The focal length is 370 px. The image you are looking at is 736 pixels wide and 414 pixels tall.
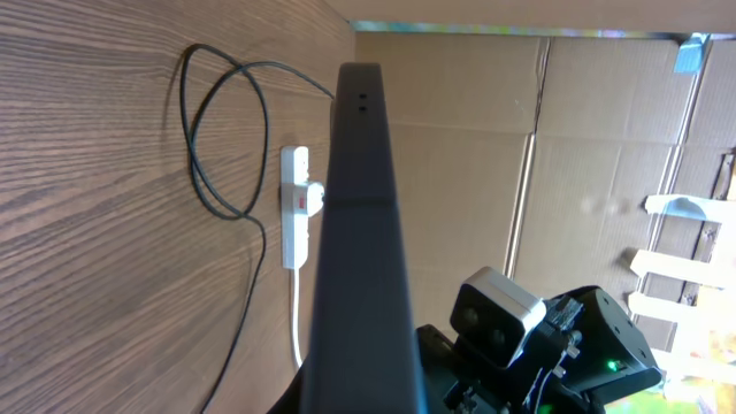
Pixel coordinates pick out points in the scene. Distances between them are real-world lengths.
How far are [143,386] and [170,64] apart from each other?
1.001 ft

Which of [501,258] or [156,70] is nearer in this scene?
[156,70]

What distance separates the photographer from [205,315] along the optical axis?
0.438m

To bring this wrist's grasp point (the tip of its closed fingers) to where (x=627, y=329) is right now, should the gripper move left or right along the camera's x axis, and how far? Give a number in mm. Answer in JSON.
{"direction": "right", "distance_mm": 186}

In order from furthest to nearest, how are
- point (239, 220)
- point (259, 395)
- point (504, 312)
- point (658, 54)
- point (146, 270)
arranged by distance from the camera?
point (658, 54)
point (239, 220)
point (146, 270)
point (504, 312)
point (259, 395)

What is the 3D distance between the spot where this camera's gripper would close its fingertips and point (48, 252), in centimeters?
27.2

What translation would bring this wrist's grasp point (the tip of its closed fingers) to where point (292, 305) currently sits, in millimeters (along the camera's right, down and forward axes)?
(-141, 148, 598)

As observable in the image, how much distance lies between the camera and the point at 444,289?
1.012m

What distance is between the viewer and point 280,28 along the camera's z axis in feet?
1.761

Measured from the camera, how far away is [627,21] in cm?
69.7

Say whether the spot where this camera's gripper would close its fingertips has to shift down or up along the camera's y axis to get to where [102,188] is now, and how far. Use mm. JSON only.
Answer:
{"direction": "up", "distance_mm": 49}

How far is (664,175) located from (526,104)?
343mm

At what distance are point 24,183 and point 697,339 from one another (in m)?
1.259

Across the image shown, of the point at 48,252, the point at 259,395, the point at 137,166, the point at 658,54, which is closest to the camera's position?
the point at 259,395

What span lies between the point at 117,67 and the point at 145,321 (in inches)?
8.87

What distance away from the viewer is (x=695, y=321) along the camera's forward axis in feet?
2.916

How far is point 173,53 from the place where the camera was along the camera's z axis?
1.132 ft

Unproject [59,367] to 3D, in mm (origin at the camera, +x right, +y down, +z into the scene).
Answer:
(-227, 117, 271)

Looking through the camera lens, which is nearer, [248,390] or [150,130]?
[248,390]

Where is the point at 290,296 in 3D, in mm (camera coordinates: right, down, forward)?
(-144, 162, 685)

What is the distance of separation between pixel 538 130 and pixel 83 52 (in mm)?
856

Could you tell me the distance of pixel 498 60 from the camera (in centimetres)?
85.8

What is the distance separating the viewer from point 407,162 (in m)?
0.957

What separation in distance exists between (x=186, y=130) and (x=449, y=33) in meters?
0.701

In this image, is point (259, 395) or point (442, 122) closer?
point (259, 395)

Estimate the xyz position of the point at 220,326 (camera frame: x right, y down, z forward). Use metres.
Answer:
(-0.188, 0.149, 0.470)

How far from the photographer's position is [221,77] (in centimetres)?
41.9
